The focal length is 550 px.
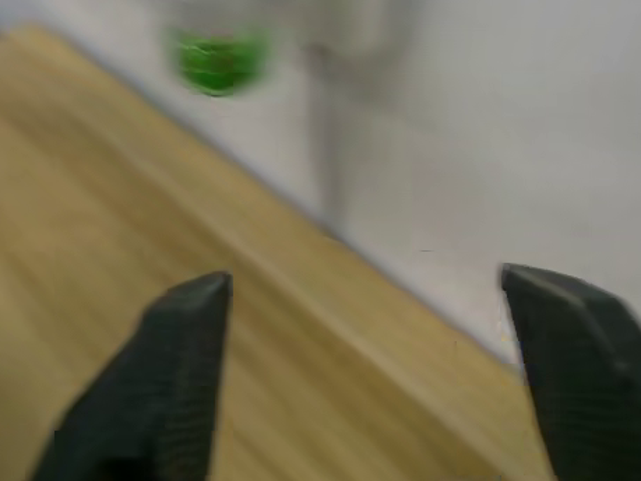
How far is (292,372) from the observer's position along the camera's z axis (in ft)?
1.123

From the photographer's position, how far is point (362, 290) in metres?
0.381

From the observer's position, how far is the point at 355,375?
0.339 metres

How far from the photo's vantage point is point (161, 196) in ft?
1.477

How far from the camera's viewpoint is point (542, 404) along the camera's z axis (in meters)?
0.087

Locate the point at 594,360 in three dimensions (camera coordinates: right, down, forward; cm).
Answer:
(3.6, 1.6, 7.1)

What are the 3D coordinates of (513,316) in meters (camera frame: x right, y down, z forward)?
(0.036, 0.014, 0.101)

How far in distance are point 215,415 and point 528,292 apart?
0.185ft

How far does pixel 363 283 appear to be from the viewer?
15.15 inches

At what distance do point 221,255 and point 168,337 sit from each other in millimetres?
337

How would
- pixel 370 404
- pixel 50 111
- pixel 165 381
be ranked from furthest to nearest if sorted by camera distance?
1. pixel 50 111
2. pixel 370 404
3. pixel 165 381

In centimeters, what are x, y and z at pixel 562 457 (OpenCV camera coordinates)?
(3.6, 3.2, 8.0)

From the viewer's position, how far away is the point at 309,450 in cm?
31.0

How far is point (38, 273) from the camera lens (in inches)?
16.04

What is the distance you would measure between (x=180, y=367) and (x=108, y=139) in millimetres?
479

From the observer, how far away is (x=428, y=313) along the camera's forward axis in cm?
36.5

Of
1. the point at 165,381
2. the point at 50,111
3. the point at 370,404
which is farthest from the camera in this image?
the point at 50,111

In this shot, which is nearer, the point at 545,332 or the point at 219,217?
the point at 545,332

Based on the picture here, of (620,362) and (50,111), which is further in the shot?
(50,111)

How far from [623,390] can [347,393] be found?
277 millimetres

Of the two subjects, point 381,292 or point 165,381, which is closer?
point 165,381

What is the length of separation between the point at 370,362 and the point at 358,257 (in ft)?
0.281

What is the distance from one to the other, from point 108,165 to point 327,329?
256mm
